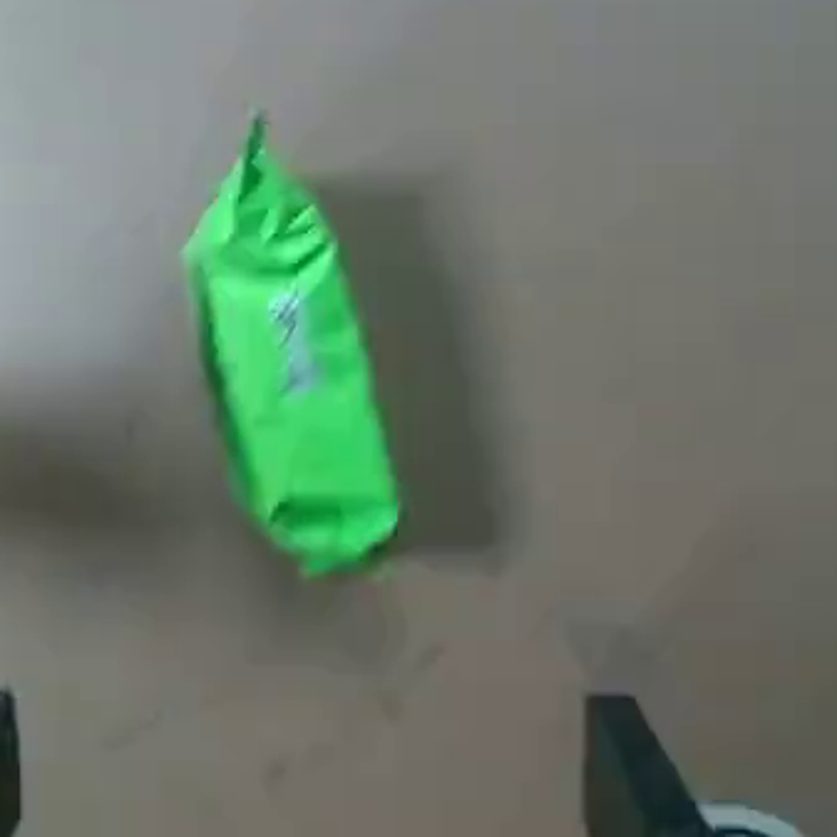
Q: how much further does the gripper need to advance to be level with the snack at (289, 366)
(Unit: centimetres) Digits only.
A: 9.6
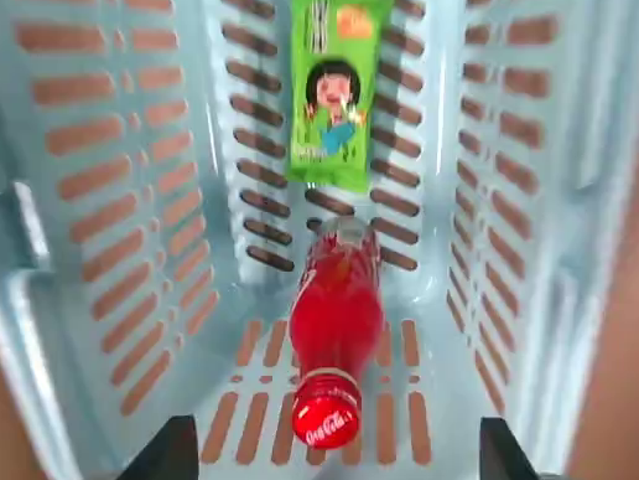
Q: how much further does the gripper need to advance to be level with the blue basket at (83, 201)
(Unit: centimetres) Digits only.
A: 6.2
